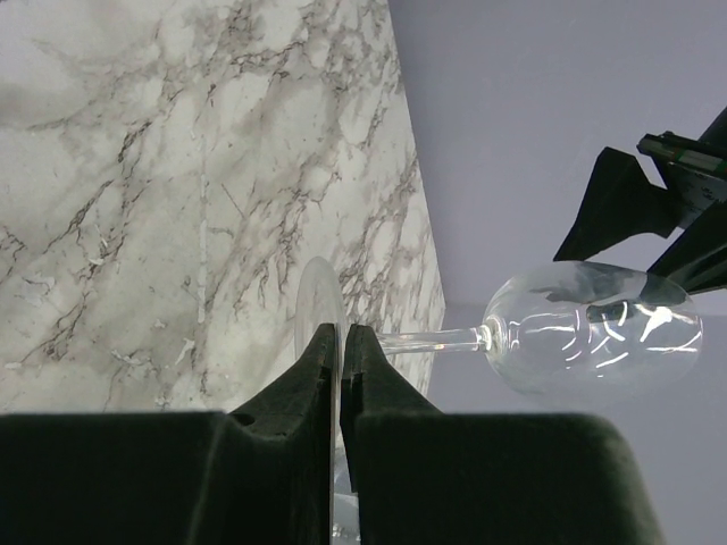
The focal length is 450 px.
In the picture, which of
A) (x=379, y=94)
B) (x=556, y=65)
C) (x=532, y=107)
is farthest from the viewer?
(x=532, y=107)

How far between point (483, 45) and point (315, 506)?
25.02 inches

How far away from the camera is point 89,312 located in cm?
20.5

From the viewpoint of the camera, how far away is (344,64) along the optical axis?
1.445ft

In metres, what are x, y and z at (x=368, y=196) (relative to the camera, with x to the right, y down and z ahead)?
(0.003, -0.089, 0.512)

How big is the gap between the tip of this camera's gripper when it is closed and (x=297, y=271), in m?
0.23

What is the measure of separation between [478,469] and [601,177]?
285mm

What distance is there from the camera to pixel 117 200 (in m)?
0.22

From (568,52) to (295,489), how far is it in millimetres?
648

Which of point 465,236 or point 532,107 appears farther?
point 465,236

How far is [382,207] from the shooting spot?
0.55 meters

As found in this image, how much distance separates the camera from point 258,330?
328 mm

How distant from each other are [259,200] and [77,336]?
0.512ft

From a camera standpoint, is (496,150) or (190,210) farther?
(496,150)

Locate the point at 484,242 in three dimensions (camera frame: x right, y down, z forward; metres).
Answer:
(0.219, -0.059, 0.823)

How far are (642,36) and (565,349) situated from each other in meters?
0.52

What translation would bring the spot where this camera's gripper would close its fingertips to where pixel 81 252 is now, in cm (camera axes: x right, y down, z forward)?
(-12.2, -2.8, 5.2)

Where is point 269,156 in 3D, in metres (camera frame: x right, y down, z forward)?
(-0.071, -0.088, 0.332)

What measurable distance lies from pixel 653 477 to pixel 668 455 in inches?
1.70

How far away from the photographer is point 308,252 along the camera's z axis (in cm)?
39.0

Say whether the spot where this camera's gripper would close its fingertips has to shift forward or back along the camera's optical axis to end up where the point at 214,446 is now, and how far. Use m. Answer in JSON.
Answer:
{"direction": "back", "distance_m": 0.117}

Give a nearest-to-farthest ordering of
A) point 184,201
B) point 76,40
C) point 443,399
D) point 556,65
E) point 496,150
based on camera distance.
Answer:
1. point 76,40
2. point 184,201
3. point 556,65
4. point 496,150
5. point 443,399

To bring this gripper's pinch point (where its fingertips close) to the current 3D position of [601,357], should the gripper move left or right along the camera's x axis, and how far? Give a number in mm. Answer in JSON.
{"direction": "right", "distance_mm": 106}

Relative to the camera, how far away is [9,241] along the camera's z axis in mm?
174

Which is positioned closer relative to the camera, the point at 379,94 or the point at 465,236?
the point at 379,94

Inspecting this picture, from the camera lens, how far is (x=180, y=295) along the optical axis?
0.26m

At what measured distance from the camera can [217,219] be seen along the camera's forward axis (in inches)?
11.12
